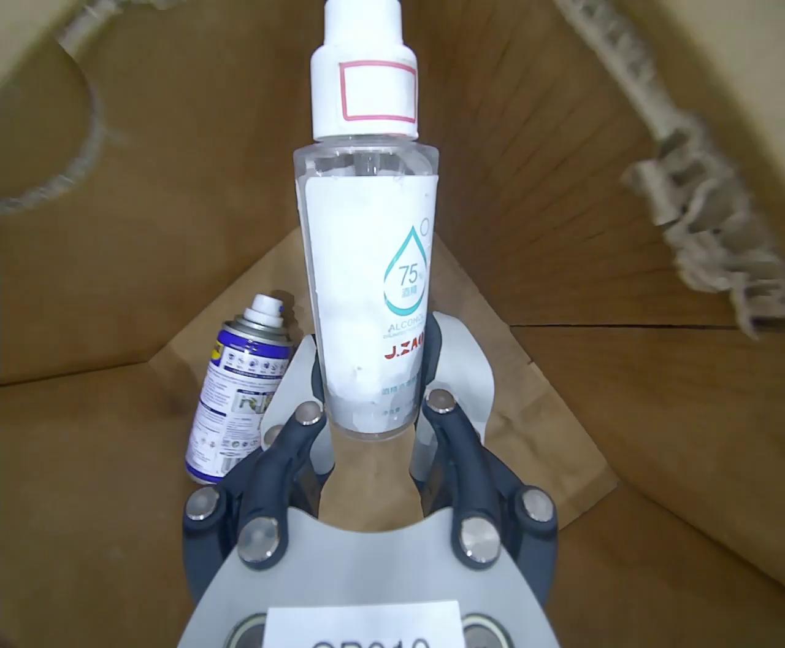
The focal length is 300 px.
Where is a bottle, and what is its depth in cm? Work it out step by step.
Pixel: (368, 259)
Edge pixels: (299, 217), (435, 217)
Apparent span = 435 - 299 = 136 px
Actual span ~ 3.6 cm
Depth = focal length * actual span / apparent span = 300 * 3.6 / 136 = 7.9 cm
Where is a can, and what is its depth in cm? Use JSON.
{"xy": [235, 394], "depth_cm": 16.3}
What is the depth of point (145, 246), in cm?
12.7
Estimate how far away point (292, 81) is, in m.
0.107
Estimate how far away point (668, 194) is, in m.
0.063
